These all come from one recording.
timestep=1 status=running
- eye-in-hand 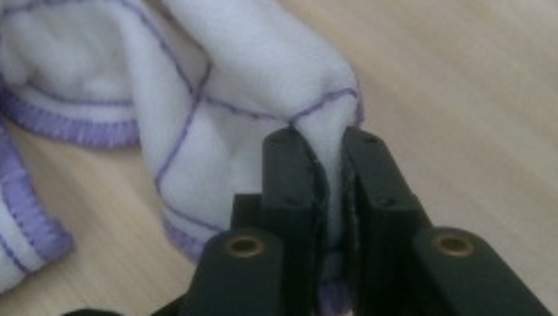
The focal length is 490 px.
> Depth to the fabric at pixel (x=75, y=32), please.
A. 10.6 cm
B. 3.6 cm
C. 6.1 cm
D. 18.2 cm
A
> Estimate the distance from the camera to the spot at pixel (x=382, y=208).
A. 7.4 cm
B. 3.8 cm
A
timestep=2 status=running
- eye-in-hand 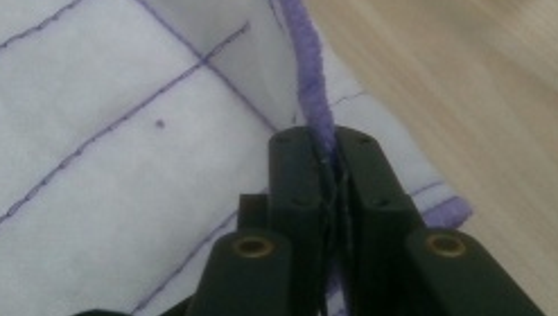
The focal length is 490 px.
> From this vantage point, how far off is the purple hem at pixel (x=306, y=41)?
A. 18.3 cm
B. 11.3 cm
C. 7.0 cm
B
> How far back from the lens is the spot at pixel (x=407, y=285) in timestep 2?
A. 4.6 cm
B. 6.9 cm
B
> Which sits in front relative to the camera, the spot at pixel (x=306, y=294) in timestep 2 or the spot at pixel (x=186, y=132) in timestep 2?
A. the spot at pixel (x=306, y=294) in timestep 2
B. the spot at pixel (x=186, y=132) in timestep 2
A
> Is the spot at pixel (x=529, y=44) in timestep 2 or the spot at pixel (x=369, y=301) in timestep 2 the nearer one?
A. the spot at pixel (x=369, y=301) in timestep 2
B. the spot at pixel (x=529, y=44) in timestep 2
A
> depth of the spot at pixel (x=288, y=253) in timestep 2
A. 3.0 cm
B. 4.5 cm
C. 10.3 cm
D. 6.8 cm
D
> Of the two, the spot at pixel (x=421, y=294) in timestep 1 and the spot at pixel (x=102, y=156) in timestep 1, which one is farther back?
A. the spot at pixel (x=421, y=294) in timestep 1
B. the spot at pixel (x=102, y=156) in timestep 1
B
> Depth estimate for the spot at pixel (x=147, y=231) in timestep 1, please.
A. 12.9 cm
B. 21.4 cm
A
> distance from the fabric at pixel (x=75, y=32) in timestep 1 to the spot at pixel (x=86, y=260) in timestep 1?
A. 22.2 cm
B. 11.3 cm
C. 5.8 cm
C
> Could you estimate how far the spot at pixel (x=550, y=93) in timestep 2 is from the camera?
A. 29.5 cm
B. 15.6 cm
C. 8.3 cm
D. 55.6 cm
B
